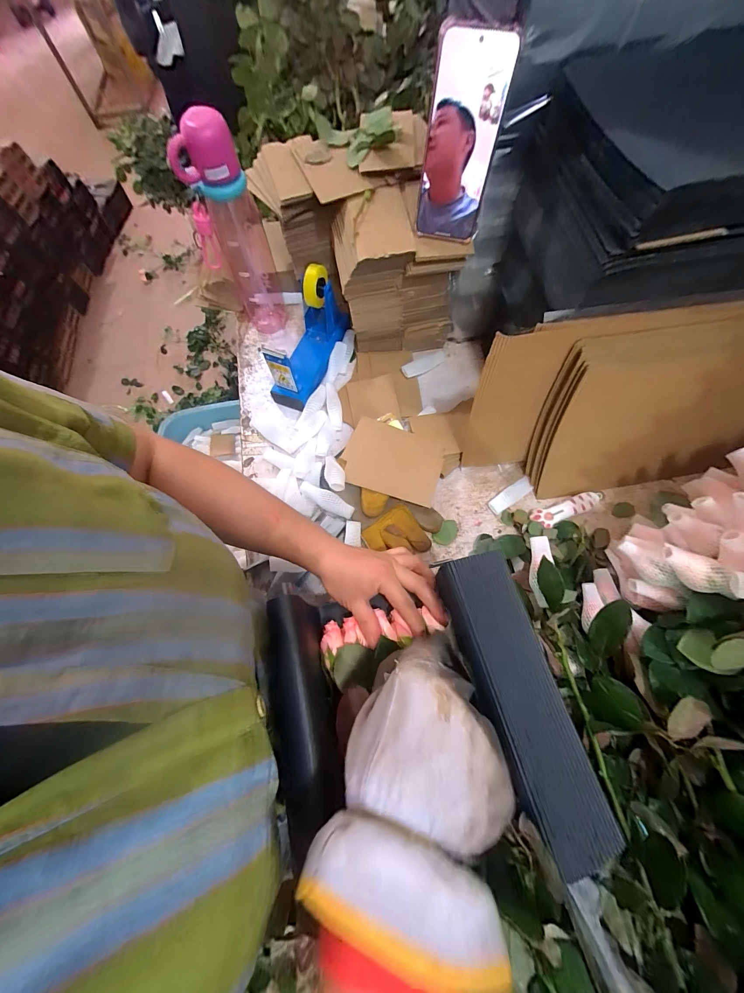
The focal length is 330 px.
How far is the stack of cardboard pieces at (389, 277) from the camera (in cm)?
52.9
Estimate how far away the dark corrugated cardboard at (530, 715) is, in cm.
25.0
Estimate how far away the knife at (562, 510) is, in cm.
47.9
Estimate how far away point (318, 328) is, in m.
0.49
